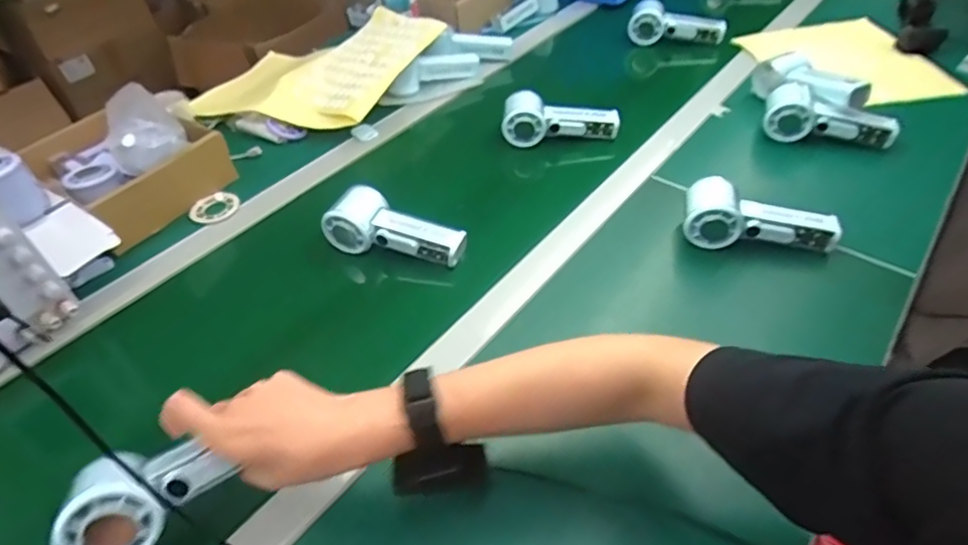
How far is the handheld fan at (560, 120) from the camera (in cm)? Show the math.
Edges: (503, 110), (617, 135)
Physical size ≈ 15.5 cm
Apparent size = √((617 - 503)² + (135 - 110)²) = 117 px
Focal length ≈ 580 px
Distance from the camera = focal length · physical size / apparent size = 580 · 15.5 / 117 = 76.8 cm
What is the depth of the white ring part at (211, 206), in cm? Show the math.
Edges: (190, 219), (239, 197)
Physical size ≈ 6.7 cm
Apparent size = √((239 - 190)² + (219 - 197)²) = 54 px
Distance from the camera = focal length · physical size / apparent size = 580 · 6.7 / 54 = 72.0 cm
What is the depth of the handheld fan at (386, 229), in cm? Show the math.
Edges: (331, 207), (455, 266)
Physical size ≈ 15.0 cm
Apparent size = √((455 - 331)² + (266 - 207)²) = 137 px
Distance from the camera = focal length · physical size / apparent size = 580 · 15.0 / 137 = 63.5 cm
